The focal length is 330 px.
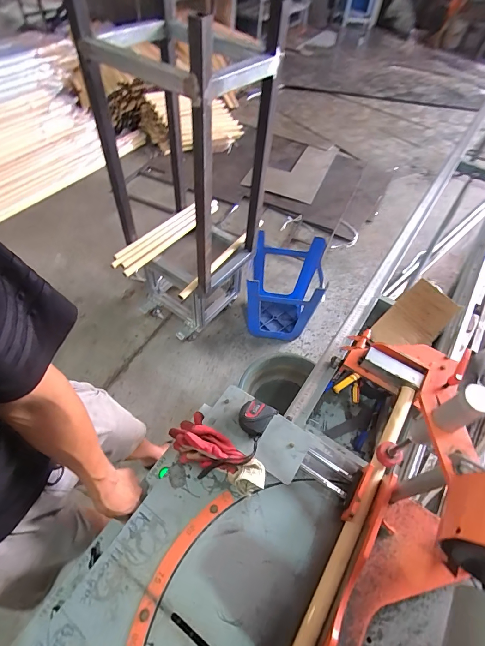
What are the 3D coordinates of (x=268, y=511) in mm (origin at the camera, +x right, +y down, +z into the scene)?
(47, 344, 601)

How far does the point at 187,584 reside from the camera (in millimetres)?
533

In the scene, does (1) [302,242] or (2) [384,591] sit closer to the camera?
(2) [384,591]

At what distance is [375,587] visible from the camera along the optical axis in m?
0.53

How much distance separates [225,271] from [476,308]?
5.217 ft

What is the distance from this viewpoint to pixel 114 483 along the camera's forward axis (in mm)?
564

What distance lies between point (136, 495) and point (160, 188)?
2334 mm

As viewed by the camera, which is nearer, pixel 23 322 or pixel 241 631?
pixel 23 322

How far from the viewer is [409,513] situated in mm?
603

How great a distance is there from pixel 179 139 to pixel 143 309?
832 mm

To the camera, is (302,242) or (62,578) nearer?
(62,578)

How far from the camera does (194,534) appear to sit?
1.866 feet

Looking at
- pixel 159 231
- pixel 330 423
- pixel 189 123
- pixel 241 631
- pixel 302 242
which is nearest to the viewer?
pixel 241 631

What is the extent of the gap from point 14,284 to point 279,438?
506 millimetres

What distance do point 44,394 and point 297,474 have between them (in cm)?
47.1

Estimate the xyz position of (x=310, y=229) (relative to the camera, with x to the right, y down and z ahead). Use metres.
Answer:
(0.464, -0.644, 2.258)

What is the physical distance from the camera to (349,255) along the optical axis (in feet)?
6.92

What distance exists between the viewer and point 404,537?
58.4cm

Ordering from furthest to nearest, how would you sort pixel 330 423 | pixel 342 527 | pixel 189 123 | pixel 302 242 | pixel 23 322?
pixel 302 242, pixel 189 123, pixel 330 423, pixel 342 527, pixel 23 322

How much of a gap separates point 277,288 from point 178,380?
0.83 metres

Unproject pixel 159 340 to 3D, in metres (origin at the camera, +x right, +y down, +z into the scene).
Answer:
(-0.421, 0.087, 1.663)

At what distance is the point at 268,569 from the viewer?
1.794 feet

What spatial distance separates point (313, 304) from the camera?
1461 millimetres
